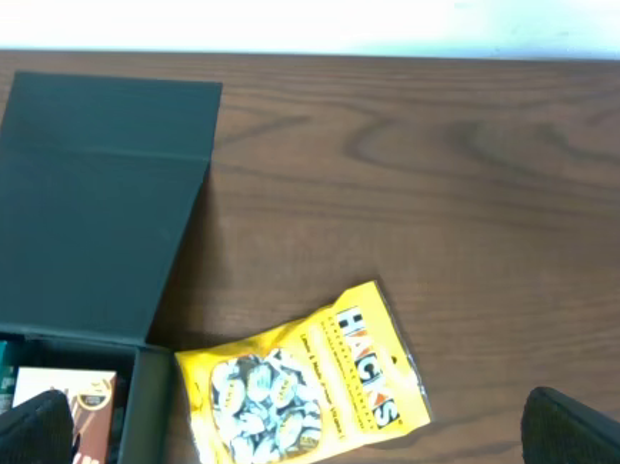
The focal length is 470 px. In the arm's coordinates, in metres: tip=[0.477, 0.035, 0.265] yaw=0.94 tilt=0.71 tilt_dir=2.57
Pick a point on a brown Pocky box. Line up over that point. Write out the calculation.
Brown Pocky box: pixel (86, 386)
Spot straight below the gripper: (308, 398)
Error right in the image: about -0.162 m
Error up in the image: about 0.007 m
Image right, in the arm's axes = (cos(yaw), sin(yaw)) = (cos(0.94), sin(0.94)) = (0.590, 0.808)
Image up, in the arm's axes = (-sin(yaw), cos(yaw)) = (-0.808, 0.590)
Move = error right * image right + error up * image up = -0.162 * (0.590, 0.808) + 0.007 * (-0.808, 0.590) = (-0.101, -0.127) m
Target = tip + move = (0.477, 0.035) + (-0.101, -0.127) = (0.376, -0.092) m
Distance to move = sqrt((-0.101)^2 + (-0.127)^2) = 0.162 m
Lined up to begin with (within 0.02 m)? 0.162 >= 0.02, so no
